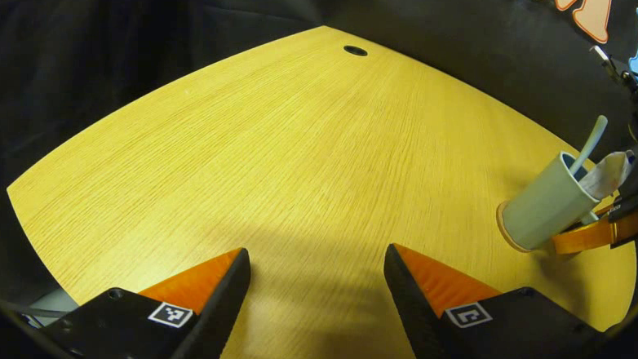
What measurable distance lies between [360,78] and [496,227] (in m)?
0.320

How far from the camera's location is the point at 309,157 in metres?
0.239

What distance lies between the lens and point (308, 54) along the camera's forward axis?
1.347 ft

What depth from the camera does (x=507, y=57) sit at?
43.4 cm

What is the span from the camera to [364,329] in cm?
14.3

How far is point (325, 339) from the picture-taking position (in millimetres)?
134

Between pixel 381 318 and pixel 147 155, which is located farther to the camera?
pixel 147 155

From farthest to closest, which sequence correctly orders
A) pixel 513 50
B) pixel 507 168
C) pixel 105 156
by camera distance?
pixel 513 50 > pixel 507 168 > pixel 105 156

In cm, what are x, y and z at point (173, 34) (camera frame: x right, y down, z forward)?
(-38.1, -40.4, 49.4)

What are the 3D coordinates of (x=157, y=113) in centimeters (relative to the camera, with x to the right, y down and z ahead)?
(-16.8, -7.2, 22.5)

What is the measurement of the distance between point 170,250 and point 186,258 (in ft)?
0.041

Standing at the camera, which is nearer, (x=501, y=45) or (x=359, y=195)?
(x=359, y=195)

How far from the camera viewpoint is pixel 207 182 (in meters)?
0.191

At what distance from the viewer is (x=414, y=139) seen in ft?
0.998

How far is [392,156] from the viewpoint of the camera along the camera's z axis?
271 millimetres

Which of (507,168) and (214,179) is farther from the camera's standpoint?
(507,168)

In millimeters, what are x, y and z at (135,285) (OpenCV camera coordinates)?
(-113, 81, 120)

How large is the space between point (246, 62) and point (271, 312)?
0.357m

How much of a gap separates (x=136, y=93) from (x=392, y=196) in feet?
2.124

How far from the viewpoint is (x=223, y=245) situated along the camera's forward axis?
0.161 metres

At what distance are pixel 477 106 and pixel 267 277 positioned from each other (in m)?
0.529

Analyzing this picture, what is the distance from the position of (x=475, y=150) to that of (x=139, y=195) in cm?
39.9

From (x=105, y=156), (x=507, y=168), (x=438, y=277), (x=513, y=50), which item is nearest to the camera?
(x=438, y=277)
